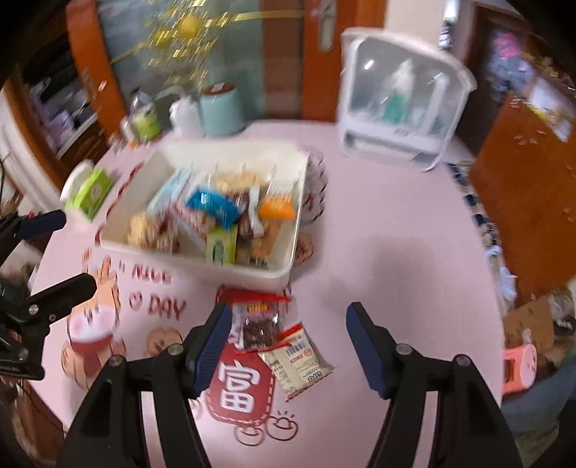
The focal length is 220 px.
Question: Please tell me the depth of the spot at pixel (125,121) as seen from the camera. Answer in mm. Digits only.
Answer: 449

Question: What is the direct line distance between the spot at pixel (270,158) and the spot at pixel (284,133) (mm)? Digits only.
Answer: 189

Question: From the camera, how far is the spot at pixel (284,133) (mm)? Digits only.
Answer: 515

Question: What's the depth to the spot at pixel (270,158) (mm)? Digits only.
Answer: 381

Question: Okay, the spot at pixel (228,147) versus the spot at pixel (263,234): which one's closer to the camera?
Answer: spot at pixel (263,234)

